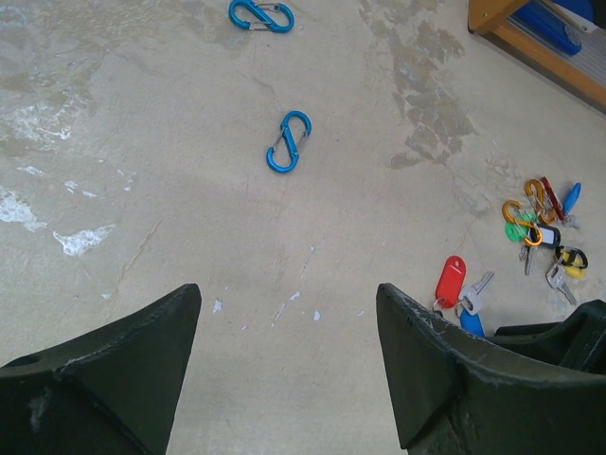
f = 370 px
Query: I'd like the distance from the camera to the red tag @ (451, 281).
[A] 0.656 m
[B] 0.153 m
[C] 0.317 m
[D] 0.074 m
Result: [C] 0.317 m
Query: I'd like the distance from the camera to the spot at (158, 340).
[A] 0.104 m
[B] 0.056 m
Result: [A] 0.104 m
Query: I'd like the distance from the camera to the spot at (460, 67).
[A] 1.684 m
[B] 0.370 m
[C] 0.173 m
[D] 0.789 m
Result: [B] 0.370 m
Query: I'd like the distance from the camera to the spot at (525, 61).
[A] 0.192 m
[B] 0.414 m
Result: [B] 0.414 m
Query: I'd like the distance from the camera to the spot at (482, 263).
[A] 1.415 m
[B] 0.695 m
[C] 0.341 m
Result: [C] 0.341 m
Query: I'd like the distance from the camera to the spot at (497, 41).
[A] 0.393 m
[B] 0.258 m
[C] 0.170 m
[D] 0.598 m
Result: [A] 0.393 m
